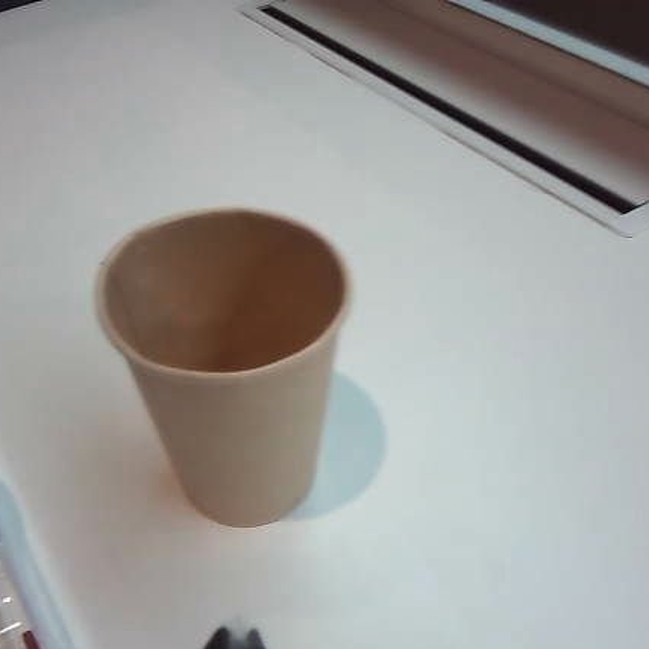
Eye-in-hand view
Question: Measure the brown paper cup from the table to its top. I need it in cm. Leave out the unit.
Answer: 9.3

